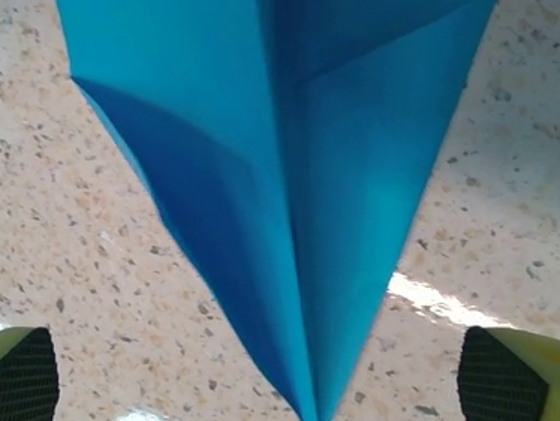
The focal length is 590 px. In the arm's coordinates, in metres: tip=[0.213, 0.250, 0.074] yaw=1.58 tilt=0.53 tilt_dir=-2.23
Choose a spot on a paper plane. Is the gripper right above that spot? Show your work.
Paper plane: pixel (279, 72)
Spot straight below the gripper: (359, 243)
Error right in the picture ≈ -0.019 m
Error up in the picture ≈ 0.042 m
Picture right, in the arm's axes = (cos(yaw), sin(yaw)) = (cos(1.58), sin(1.58)) = (-0.009, 1.000)
Picture up, in the arm's axes = (-sin(yaw), cos(yaw)) = (-1.000, -0.009)
Move = error right · picture right + error up · picture up = -0.019 · (-0.009, 1.000) + 0.042 · (-1.000, -0.009) = (-0.042, -0.019) m
Goal = tip + move = (0.213, 0.250) + (-0.042, -0.019) = (0.171, 0.231) m
Distance to move = √((-0.042)² + (-0.019)²) = 0.046 m
Lined up (within 0.02 m)? 0.046 ≥ 0.02, so no
